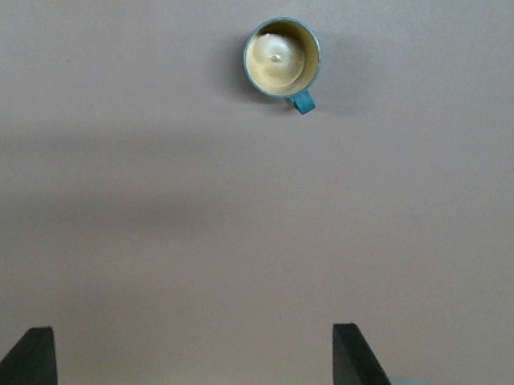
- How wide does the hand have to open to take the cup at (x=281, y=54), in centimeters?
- About 9.5 cm
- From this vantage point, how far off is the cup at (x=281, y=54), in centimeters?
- About 58.6 cm
